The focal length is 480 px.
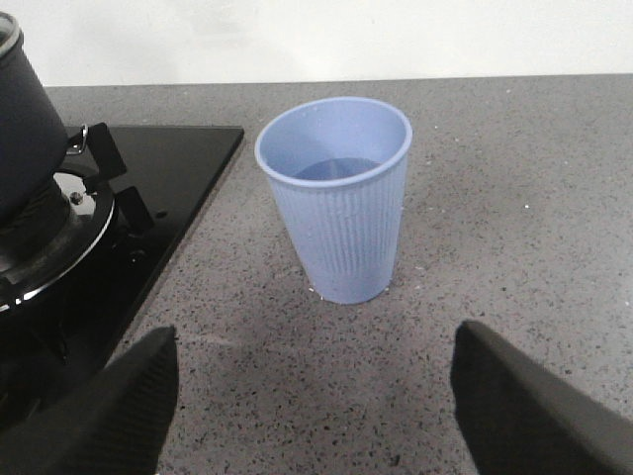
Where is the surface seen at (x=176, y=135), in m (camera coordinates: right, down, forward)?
(-0.140, -0.090, 0.473)

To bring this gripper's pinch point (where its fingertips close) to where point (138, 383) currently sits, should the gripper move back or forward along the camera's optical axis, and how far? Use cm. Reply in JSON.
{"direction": "back", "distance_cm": 2.8}

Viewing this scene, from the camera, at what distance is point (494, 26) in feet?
1.507

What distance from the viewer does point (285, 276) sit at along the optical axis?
13.03 inches

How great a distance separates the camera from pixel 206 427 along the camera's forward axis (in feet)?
0.852

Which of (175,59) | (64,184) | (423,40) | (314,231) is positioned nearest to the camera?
(314,231)

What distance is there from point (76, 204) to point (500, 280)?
0.330 m

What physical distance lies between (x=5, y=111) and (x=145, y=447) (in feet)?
0.931

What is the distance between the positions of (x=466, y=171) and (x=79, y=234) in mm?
305

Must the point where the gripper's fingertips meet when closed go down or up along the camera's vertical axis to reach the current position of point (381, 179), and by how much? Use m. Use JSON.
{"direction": "up", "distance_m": 0.054}

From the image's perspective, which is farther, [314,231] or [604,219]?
[604,219]

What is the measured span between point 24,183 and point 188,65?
0.287m

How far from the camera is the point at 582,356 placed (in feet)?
0.856

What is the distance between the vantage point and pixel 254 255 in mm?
350

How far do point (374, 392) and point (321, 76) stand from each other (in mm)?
368

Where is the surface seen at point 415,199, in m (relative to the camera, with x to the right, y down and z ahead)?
(0.074, -0.021, 0.372)

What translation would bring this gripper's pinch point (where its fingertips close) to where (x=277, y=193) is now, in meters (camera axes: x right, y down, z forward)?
(-0.022, -0.049, 0.128)

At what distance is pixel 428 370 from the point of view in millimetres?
266

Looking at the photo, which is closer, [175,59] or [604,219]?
[604,219]

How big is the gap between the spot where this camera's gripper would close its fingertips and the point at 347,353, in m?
0.169

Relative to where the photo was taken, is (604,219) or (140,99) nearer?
(604,219)

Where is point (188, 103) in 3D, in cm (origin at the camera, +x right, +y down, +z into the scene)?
(-14.5, -13.6, 53.4)

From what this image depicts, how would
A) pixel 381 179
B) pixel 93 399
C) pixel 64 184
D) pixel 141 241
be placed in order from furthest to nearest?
pixel 64 184 > pixel 141 241 > pixel 381 179 > pixel 93 399

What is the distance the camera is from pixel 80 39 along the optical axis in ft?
1.834

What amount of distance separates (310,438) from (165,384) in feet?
0.545

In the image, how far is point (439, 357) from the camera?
27.1 cm

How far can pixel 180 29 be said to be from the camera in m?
0.526
